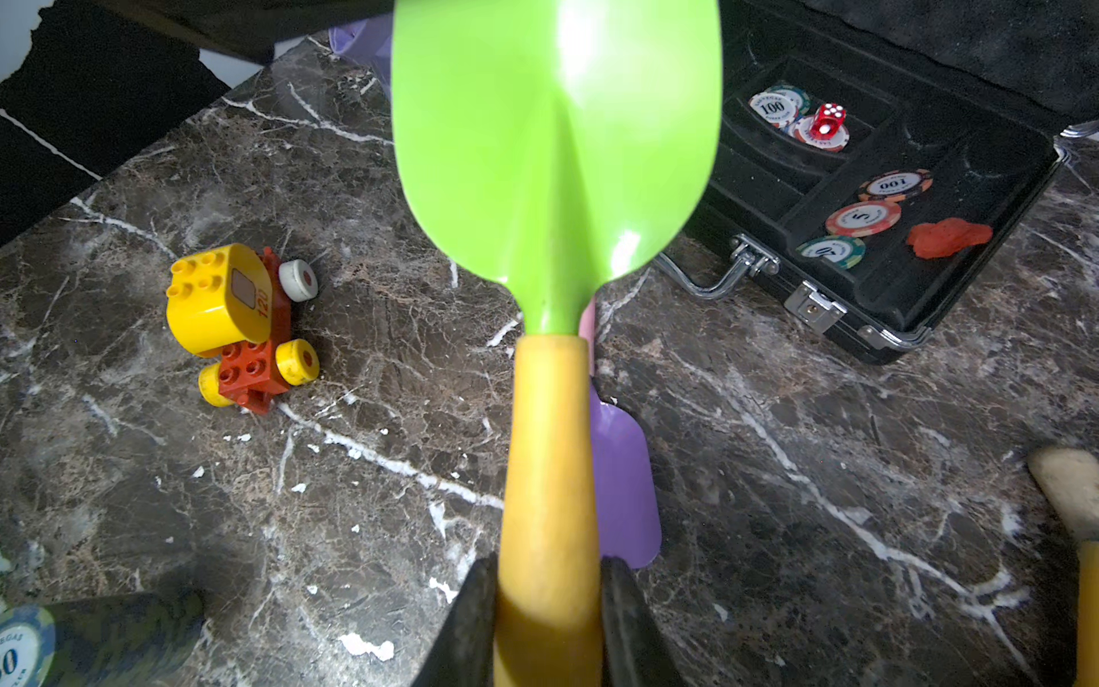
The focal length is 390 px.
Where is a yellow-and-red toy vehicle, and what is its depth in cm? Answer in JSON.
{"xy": [230, 292], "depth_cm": 22.0}
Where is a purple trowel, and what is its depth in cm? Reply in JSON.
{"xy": [620, 449], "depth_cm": 22.3}
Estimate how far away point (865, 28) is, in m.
0.310
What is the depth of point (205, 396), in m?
0.239
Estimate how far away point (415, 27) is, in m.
0.082
